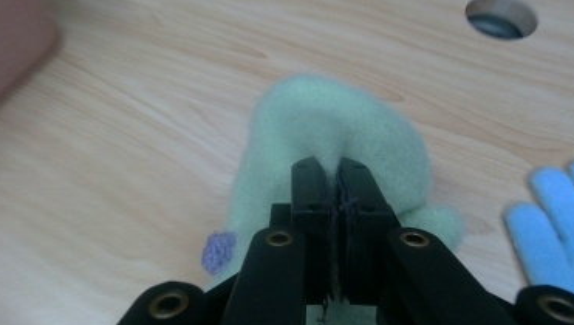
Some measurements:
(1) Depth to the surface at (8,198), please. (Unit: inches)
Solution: 7.8
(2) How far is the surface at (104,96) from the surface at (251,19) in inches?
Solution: 4.7
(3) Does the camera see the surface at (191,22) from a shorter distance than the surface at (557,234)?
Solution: Nope
